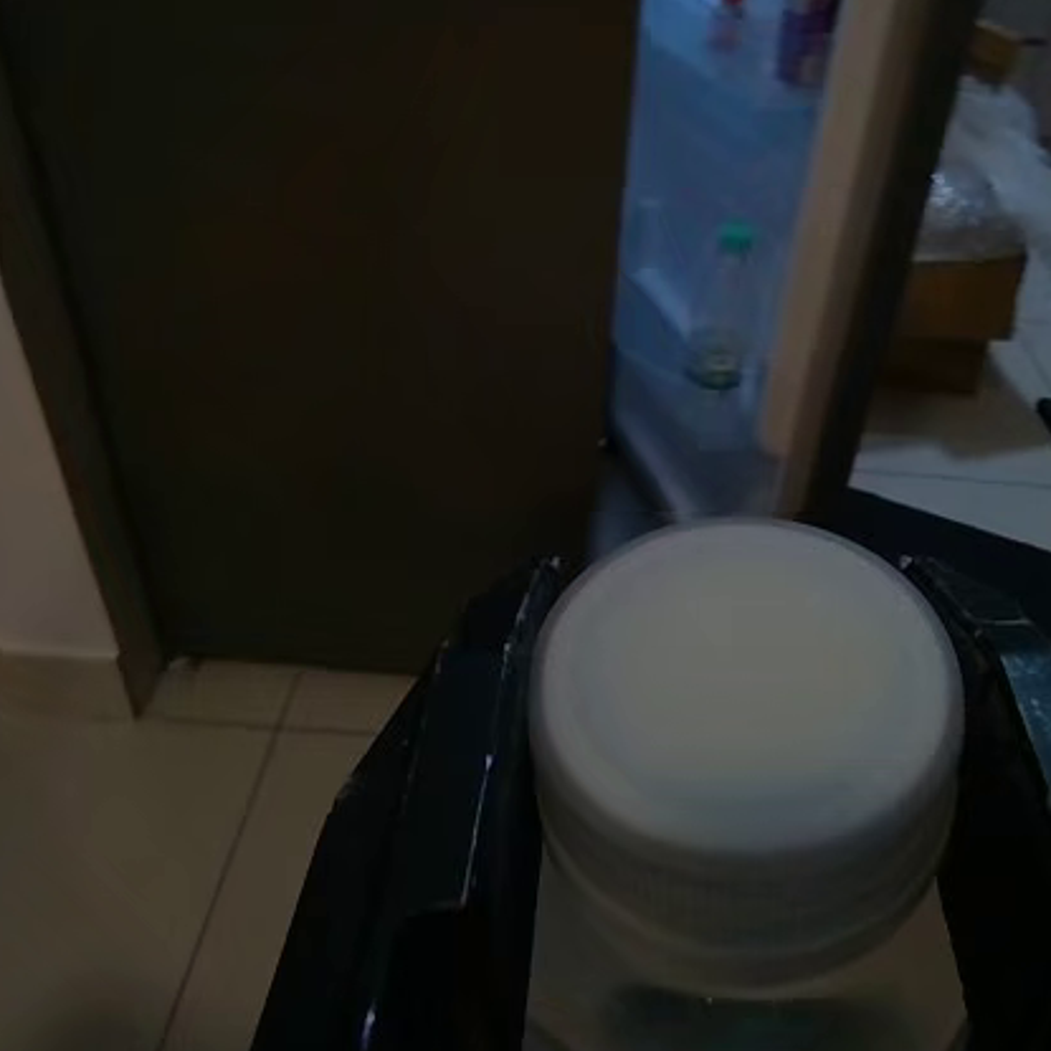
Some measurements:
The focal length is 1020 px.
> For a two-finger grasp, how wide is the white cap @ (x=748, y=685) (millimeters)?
Edge to edge, the white cap @ (x=748, y=685) spans 32mm.
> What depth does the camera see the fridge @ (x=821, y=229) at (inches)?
In camera coordinates, the fridge @ (x=821, y=229) has a depth of 36.2in.
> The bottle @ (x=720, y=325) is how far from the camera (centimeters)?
The camera is separated from the bottle @ (x=720, y=325) by 113.1cm.
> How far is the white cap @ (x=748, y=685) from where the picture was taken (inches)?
The camera is separated from the white cap @ (x=748, y=685) by 3.1in.
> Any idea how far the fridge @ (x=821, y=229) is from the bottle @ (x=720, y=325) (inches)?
The distance separating the fridge @ (x=821, y=229) and the bottle @ (x=720, y=325) is roughly 9.1in.
